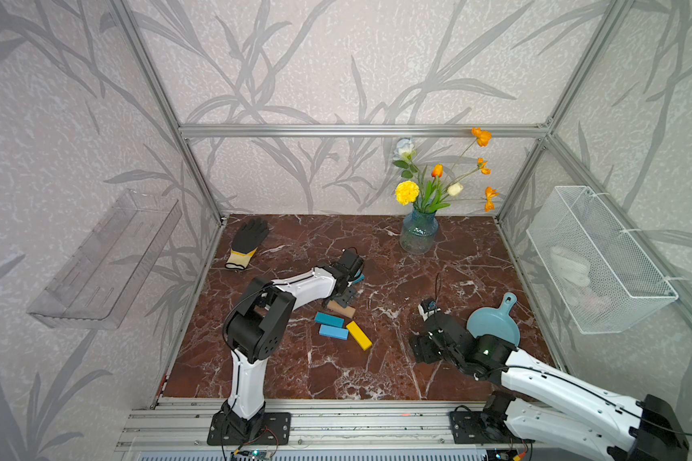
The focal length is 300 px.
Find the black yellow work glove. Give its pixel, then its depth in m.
(250, 235), 1.158 m
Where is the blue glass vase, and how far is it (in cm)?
(418, 233), 102.7 cm
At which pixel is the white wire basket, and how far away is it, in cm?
(590, 264), 78.1 cm
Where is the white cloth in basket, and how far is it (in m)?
(570, 268), 0.772 m
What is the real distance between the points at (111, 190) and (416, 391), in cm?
93.5
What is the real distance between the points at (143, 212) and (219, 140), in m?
0.35
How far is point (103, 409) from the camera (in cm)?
69.7
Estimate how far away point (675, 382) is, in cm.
61.9
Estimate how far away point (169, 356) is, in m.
0.92
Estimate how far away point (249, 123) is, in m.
0.96
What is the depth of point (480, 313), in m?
0.94
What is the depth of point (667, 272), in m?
0.61
